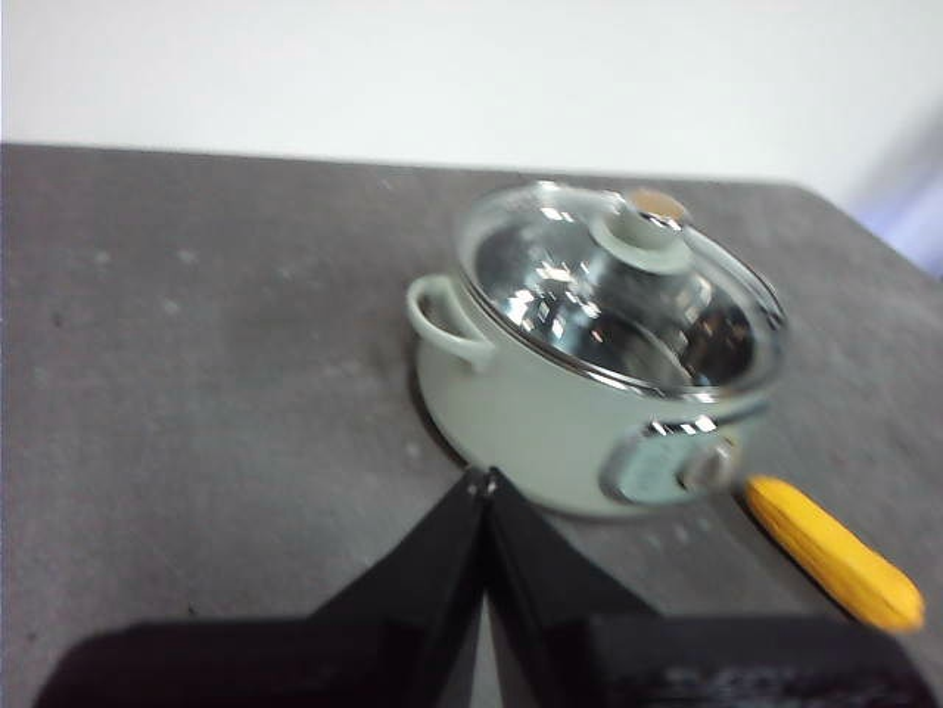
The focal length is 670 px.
**Question:** Right or left: which way to slide the gripper toward the pot near [600, 350]?
**Answer:** Right.

**Question:** would 60 cm of forward travel leave the gripper short of the yellow corn near [852, 574]
Yes or no?
**Answer:** No.

**Question:** 90 cm forward along the gripper axis — would that still leave it short of the pot near [600, 350]? Yes or no?
**Answer:** No.

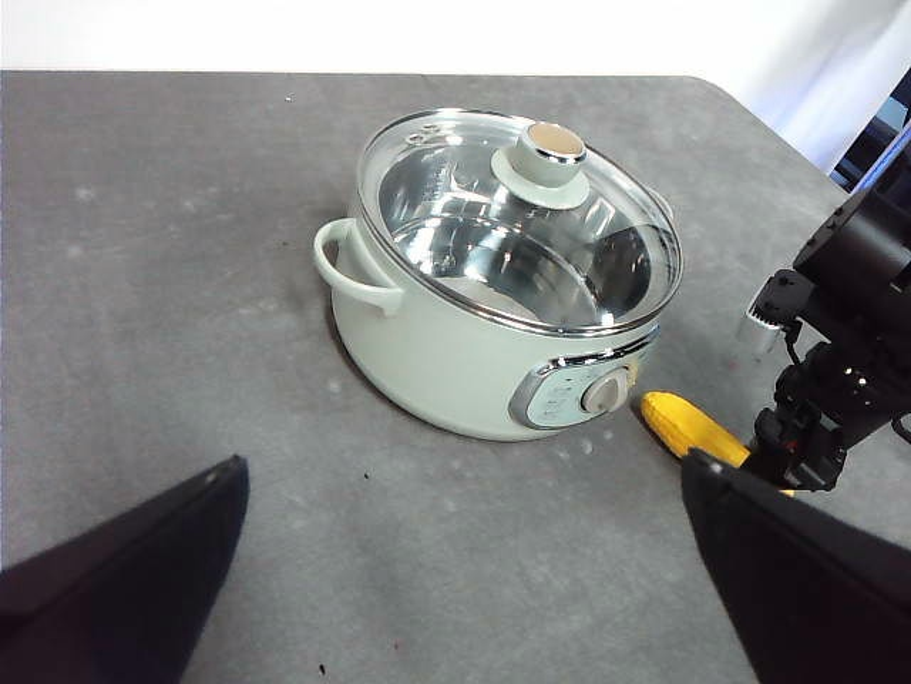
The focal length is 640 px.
**Question:** Right or left: which way to slide the gripper toward the lid near [564, 252]?
**Answer:** Right.

**Question:** would 100 cm of forward travel leave the gripper short of the lid near [564, 252]
Yes or no?
**Answer:** No.

